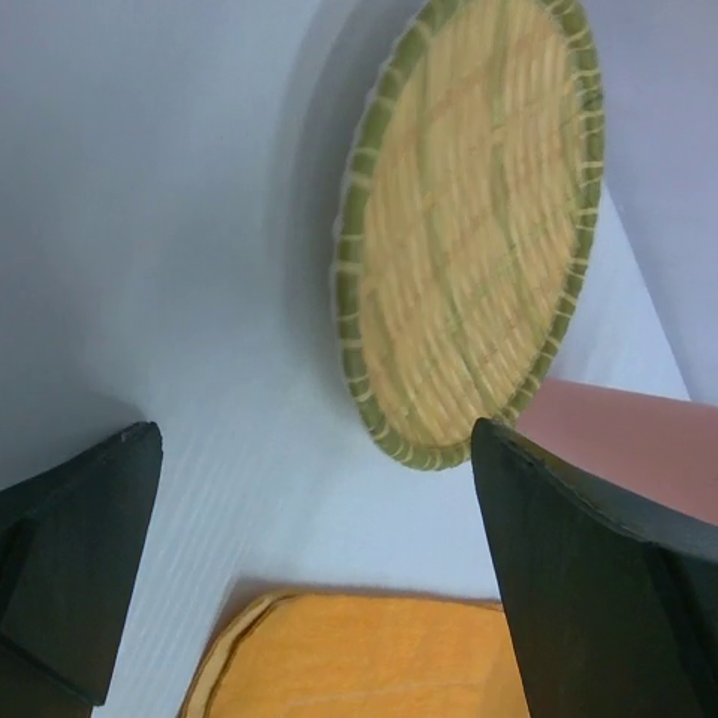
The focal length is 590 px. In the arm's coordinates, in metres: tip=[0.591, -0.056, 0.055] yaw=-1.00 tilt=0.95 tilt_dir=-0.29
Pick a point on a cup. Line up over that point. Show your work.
Cup: pixel (675, 449)
Going straight down, the gripper lands at: (236, 404)
Gap right in the picture ≈ 0.201 m
Gap up in the picture ≈ -0.063 m
Picture right, in the arm's axes = (cos(yaw), sin(yaw)) = (cos(-1.00), sin(-1.00)) = (0.540, -0.841)
Picture up, in the arm's axes = (-sin(yaw), cos(yaw)) = (0.841, 0.540)
Move = gap right · picture right + gap up · picture up = 0.201 · (0.540, -0.841) + (-0.063) · (0.841, 0.540) = (0.056, -0.203) m
New position = tip + move = (0.591, -0.056) + (0.056, -0.203) = (0.647, -0.259) m
Length of the move = √(0.056² + (-0.203)²) = 0.211 m
Already lined up (within 0.02 m)? 0.211 ≥ 0.02, so no
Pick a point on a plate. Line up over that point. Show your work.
Plate: pixel (473, 225)
Going straight down, the gripper lands at: (236, 404)
Gap right in the picture ≈ 0.114 m
Gap up in the picture ≈ 0.043 m
Picture right, in the arm's axes = (cos(yaw), sin(yaw)) = (cos(-1.00), sin(-1.00)) = (0.540, -0.841)
Picture up, in the arm's axes = (-sin(yaw), cos(yaw)) = (0.841, 0.540)
Move = gap right · picture right + gap up · picture up = 0.114 · (0.540, -0.841) + 0.043 · (0.841, 0.540) = (0.098, -0.073) m
New position = tip + move = (0.591, -0.056) + (0.098, -0.073) = (0.689, -0.129) m
Length of the move = √(0.098² + (-0.073)²) = 0.122 m
Already lined up (within 0.02 m)? 0.122 ≥ 0.02, so no
